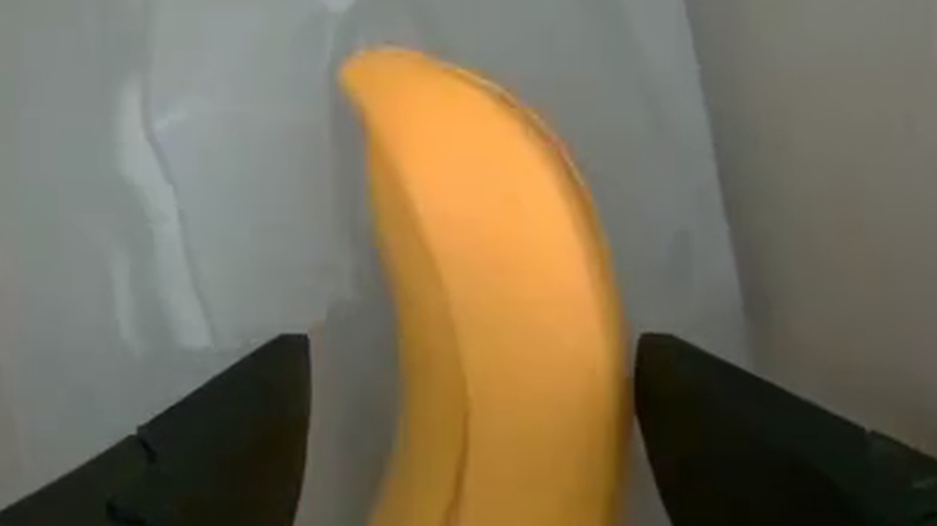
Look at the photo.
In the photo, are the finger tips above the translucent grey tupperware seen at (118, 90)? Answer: No
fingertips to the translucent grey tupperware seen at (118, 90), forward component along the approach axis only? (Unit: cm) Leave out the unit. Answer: 3.0
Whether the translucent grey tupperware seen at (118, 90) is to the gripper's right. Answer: No
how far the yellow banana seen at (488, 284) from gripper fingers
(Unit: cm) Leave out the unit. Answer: 1.7
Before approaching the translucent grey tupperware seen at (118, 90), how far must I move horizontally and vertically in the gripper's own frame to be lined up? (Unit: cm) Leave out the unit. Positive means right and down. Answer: (-5.7, -3.5)
